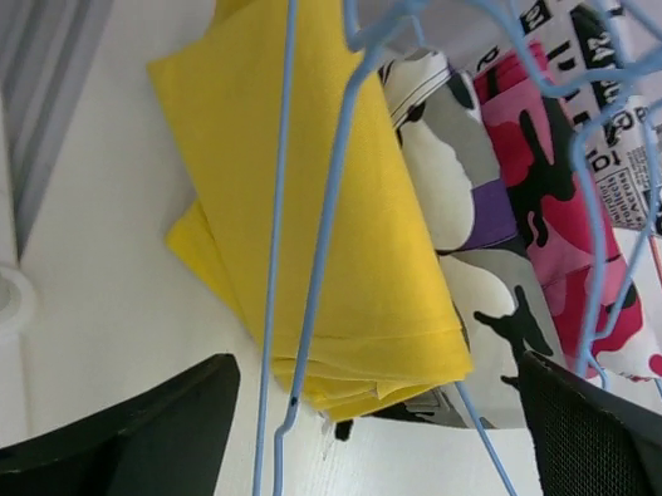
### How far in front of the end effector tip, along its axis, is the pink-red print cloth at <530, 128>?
249 millimetres.

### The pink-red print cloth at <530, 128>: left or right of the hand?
Right.

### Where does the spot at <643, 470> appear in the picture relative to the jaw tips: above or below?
Below.

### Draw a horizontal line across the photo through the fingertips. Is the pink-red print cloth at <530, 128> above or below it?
Above.

